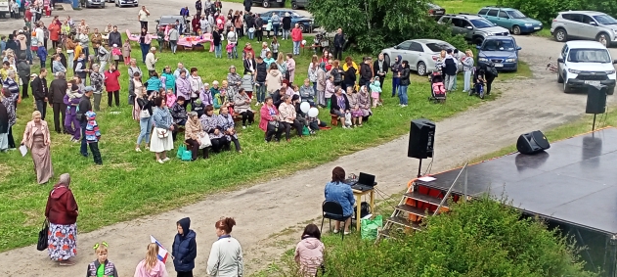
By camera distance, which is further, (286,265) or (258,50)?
(258,50)

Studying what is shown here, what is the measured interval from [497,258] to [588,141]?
29.4 ft

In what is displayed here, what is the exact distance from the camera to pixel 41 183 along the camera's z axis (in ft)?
52.2

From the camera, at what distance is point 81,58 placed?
23.4 metres

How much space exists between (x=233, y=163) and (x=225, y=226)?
7697mm

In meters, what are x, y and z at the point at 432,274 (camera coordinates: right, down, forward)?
(1.19, 1.32, 8.12)

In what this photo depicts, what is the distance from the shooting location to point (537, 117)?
22931mm

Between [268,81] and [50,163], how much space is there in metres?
7.98

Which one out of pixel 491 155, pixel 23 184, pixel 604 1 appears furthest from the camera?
pixel 604 1

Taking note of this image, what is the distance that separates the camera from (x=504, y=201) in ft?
36.0

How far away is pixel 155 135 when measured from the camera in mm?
17452

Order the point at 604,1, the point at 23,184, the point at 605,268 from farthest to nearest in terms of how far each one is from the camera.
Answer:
the point at 604,1
the point at 23,184
the point at 605,268

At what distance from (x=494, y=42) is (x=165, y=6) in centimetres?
2646

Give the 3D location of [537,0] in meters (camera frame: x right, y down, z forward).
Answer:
(11.24, -6.81, 41.88)

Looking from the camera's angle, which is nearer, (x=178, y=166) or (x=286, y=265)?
(x=286, y=265)

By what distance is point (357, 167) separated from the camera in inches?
698

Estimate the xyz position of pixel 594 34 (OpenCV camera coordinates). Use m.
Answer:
(12.01, -4.37, 35.95)

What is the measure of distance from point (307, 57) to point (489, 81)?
27.7 ft

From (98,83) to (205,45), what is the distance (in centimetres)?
1140

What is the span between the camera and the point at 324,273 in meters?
7.93

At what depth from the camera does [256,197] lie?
622 inches

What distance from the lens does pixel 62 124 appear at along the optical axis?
64.7 feet

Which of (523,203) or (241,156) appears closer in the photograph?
(523,203)
